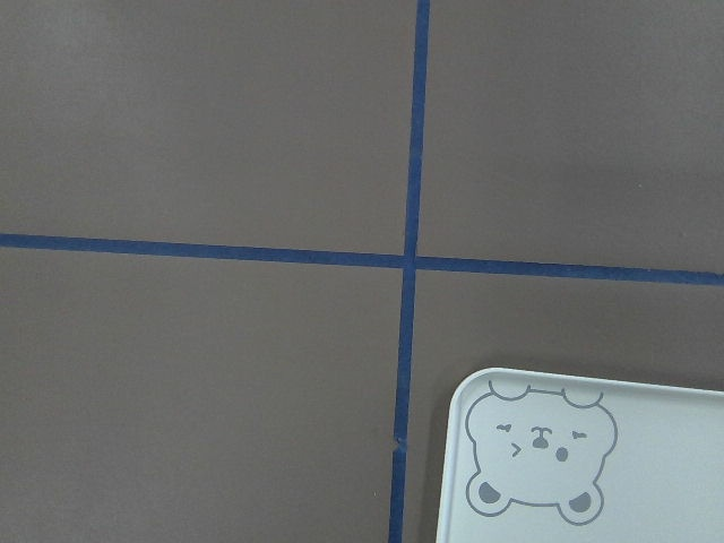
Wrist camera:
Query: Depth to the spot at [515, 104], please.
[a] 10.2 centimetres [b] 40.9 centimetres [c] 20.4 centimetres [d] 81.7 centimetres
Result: [b] 40.9 centimetres
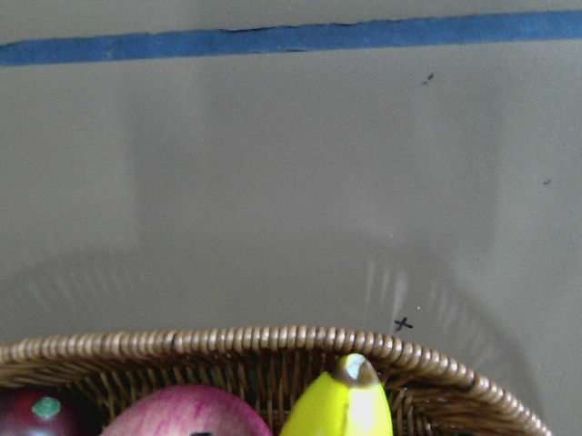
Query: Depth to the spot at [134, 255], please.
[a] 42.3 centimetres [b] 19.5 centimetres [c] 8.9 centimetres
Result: [b] 19.5 centimetres
